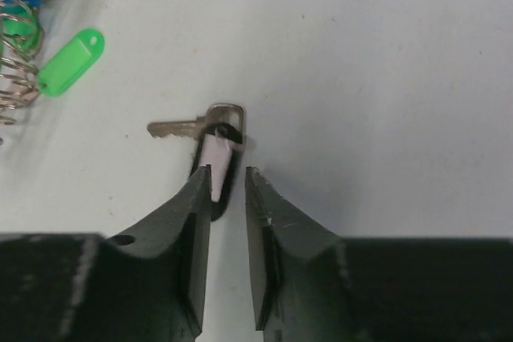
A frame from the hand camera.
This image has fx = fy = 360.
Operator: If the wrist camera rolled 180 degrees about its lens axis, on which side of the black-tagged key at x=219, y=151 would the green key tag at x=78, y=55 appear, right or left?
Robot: right
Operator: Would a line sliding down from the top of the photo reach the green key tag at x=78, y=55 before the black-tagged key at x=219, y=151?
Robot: yes
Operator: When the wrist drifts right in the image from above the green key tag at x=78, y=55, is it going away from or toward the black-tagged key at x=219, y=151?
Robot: toward
